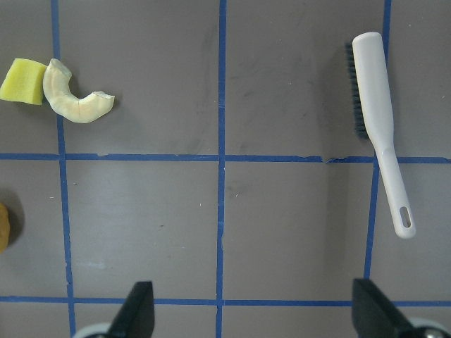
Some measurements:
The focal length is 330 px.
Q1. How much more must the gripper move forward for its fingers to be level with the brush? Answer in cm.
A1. 28.9

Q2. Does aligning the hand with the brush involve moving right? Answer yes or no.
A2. yes

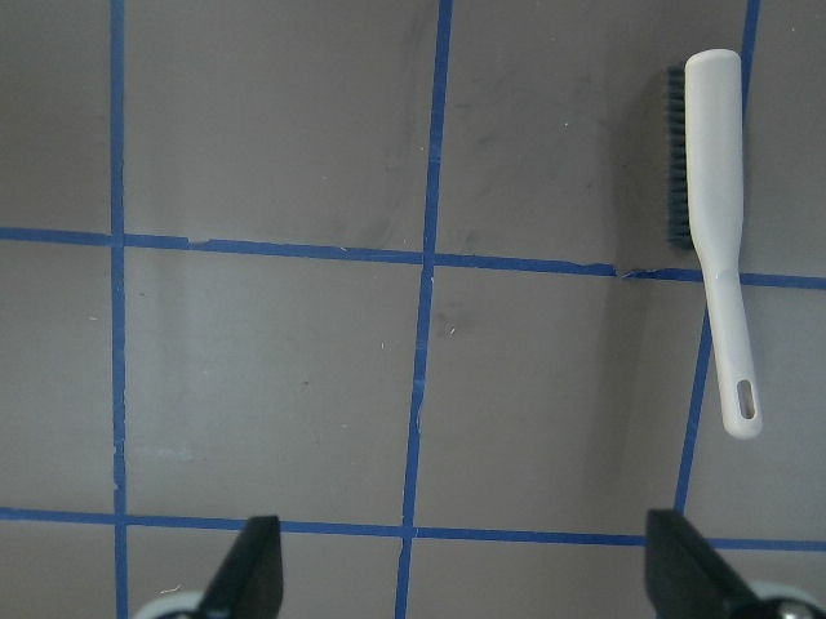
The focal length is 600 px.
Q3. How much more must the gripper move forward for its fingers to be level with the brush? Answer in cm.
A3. 28.1

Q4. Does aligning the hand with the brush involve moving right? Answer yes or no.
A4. yes

